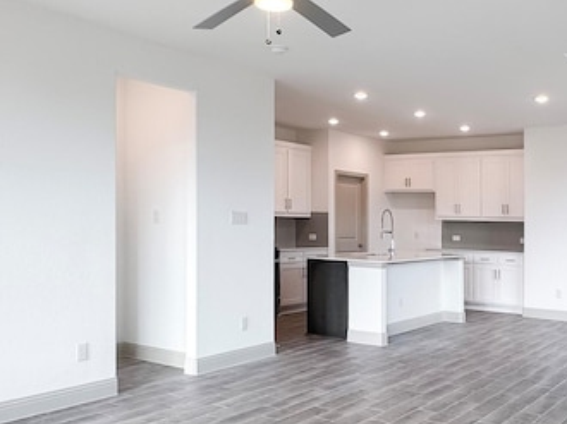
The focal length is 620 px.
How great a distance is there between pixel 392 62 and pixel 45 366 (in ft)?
12.1

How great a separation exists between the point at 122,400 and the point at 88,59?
2.52 meters

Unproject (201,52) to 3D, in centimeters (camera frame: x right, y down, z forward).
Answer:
(-67, -134, 543)

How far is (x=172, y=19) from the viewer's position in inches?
181

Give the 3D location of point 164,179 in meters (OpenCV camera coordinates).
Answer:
(-1.06, -0.29, 5.81)

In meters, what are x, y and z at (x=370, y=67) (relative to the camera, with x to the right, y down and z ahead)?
(0.81, -1.32, 5.72)

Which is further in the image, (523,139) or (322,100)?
(523,139)

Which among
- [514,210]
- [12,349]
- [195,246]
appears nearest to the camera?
[12,349]

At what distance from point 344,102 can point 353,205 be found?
3.38 metres

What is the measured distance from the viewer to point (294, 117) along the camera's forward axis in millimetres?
8556

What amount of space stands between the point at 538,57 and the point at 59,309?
4255 millimetres

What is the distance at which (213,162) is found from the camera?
18.4ft

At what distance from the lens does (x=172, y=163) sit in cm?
571

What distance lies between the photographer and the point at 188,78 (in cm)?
546

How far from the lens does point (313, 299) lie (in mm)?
7425

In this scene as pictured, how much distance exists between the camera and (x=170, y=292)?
5.74m

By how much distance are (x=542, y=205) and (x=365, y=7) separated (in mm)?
5334

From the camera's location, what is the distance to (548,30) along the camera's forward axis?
4386 mm

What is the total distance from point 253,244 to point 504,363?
2.65 meters

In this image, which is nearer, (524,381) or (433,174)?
(524,381)

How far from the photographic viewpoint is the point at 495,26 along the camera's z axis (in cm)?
438

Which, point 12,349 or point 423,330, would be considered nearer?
point 12,349

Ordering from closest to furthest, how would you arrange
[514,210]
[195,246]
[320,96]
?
[195,246] → [320,96] → [514,210]
